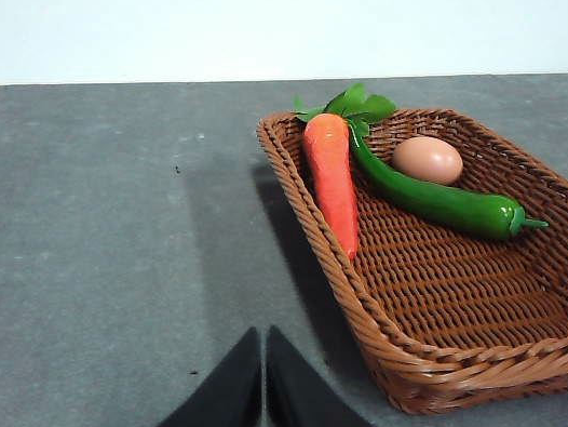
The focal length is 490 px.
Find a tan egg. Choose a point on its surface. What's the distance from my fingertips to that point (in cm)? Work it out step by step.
Where the fingertips would meet: pixel (267, 340), depth ≈ 12.3 cm
Tan egg: pixel (428, 159), depth ≈ 41.2 cm
Forward = object depth − fingertip depth = 41.2 − 12.3 = 28.9 cm
Right of the fingertips ≈ 13.7 cm
Down from the fingertips ≈ -8.2 cm
Total distance = √(forward² + right² + down²) = √(28.9² + 13.7² + (-8.2)²) = 33.0 cm
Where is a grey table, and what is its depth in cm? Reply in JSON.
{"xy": [63, 266], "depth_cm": 34.2}
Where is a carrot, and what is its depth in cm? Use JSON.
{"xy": [334, 178], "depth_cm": 36.6}
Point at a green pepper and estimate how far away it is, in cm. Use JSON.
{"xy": [434, 201], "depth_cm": 37.1}
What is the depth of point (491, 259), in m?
0.346
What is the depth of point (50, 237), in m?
0.372
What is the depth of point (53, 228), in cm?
38.1
